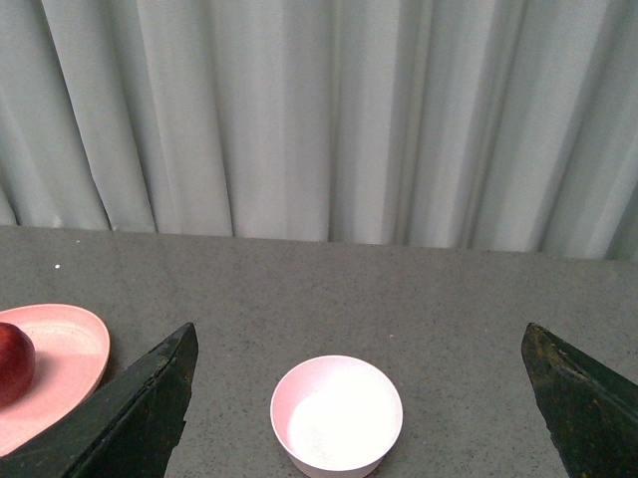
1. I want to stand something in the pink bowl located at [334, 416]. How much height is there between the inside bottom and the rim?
Roughly 4.3 centimeters
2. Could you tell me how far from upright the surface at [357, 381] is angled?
Roughly 22 degrees
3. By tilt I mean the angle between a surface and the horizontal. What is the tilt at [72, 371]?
Roughly 1 degree
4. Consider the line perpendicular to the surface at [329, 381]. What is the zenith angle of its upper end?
Roughly 70 degrees
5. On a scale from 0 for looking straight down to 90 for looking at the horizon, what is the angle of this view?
Roughly 60 degrees
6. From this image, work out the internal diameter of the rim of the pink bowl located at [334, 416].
Roughly 11.4 centimeters
